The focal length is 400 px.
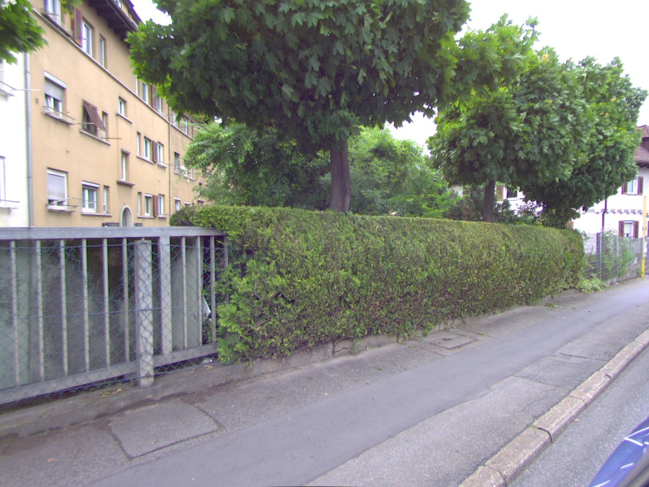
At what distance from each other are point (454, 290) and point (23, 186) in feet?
39.8

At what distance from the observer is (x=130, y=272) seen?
10.5ft

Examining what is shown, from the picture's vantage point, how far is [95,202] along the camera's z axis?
16.1 m

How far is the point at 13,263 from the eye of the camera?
8.56 ft

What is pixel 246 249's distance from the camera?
149 inches

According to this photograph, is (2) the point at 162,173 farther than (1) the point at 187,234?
Yes

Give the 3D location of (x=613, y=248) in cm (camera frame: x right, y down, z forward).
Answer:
(962, 16, 1368)

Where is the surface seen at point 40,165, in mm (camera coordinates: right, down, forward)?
(-8820, -2334, 12271)

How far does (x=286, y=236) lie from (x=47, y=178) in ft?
40.4

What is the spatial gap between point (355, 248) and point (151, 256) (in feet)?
7.32

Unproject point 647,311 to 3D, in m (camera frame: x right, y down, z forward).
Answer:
(6.55, 1.34, 8.36)

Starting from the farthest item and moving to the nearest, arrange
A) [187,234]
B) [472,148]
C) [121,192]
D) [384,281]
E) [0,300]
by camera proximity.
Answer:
[121,192], [472,148], [384,281], [187,234], [0,300]

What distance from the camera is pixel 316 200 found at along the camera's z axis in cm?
1348

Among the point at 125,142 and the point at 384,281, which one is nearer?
the point at 384,281

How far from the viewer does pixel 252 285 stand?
12.0 feet

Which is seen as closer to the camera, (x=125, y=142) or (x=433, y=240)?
(x=433, y=240)

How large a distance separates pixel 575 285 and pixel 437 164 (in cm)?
548

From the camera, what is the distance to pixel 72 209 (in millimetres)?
13878

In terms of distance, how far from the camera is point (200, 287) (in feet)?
11.9

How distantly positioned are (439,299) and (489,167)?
2.72 meters

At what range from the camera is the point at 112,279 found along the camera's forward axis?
3.11 metres

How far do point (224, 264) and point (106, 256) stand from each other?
3.24 feet

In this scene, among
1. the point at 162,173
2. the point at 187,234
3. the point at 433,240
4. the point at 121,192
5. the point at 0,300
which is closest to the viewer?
the point at 0,300
